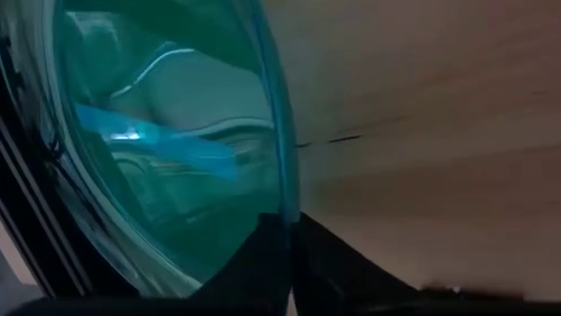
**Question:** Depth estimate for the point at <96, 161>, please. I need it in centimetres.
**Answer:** about 16 cm

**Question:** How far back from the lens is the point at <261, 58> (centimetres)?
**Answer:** about 11 cm

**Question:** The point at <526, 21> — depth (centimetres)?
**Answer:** about 8 cm

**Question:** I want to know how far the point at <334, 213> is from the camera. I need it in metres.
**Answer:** about 0.12 m

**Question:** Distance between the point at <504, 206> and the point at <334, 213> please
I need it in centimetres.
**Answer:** about 5 cm

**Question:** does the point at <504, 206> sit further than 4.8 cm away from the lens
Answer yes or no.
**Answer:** yes

